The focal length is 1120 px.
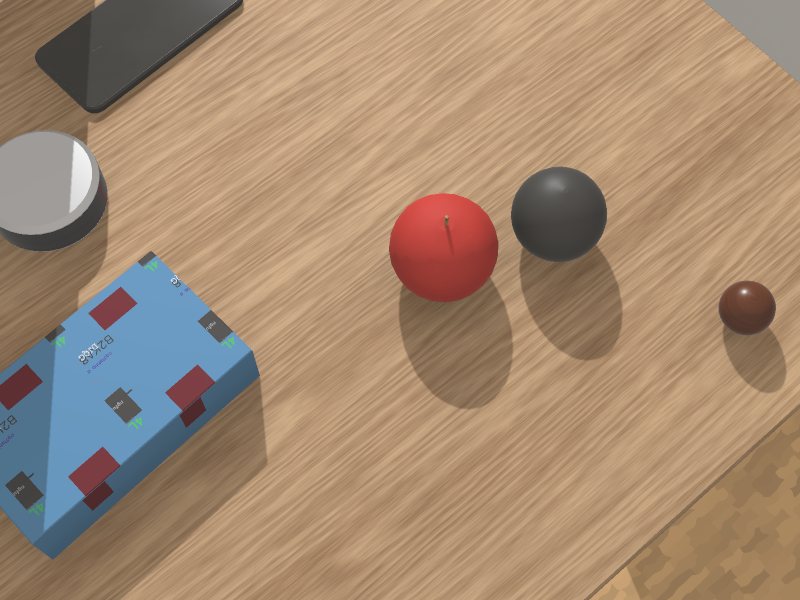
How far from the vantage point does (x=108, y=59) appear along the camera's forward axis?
2.830ft

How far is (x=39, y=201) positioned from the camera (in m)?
0.780

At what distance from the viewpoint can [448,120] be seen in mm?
854

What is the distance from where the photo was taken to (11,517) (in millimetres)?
676

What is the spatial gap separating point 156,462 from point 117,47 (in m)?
0.336

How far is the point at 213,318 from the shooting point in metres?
0.732

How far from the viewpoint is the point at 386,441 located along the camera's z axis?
749mm

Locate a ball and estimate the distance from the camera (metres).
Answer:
(559, 214), 0.750 metres

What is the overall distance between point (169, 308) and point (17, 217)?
0.447 ft

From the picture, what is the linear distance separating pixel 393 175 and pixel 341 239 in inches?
2.58

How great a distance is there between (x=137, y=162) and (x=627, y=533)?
441 mm

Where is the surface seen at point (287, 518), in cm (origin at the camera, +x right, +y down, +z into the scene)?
(-7.3, 14.2, 72.6)

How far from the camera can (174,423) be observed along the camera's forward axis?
0.709m

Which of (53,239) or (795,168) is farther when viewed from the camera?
(795,168)

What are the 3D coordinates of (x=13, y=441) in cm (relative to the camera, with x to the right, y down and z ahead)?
(-24.0, 8.8, 69.6)

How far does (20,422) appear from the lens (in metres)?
0.701

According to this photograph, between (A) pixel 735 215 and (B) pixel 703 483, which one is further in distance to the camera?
(A) pixel 735 215

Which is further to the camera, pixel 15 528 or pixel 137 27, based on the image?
pixel 137 27
